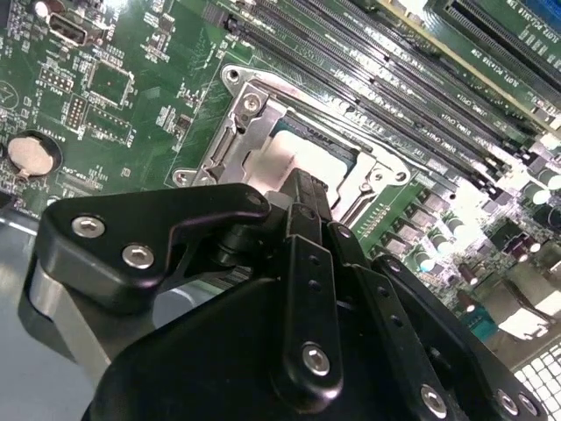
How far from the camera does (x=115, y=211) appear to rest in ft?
0.265

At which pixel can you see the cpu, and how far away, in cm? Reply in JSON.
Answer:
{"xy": [294, 159], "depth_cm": 16.8}

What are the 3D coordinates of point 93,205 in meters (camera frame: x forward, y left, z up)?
(0.079, 0.043, 0.001)

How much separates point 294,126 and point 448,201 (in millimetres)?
94

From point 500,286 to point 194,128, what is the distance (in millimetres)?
194

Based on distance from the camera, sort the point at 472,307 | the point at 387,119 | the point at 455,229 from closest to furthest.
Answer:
the point at 387,119, the point at 455,229, the point at 472,307

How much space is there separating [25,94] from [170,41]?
72 mm

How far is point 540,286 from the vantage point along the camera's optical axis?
18.7 centimetres

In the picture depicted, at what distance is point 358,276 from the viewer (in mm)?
100

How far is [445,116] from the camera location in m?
0.160

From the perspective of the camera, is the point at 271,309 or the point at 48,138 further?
the point at 48,138

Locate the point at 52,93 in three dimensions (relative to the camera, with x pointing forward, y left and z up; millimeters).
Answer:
(155, 102, 52)

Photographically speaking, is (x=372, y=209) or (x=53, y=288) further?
(x=372, y=209)

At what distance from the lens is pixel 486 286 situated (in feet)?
0.689

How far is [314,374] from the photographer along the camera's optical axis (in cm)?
6.2

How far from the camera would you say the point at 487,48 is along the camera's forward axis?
144 mm

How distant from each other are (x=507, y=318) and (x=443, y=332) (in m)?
0.121

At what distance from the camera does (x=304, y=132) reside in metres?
0.159
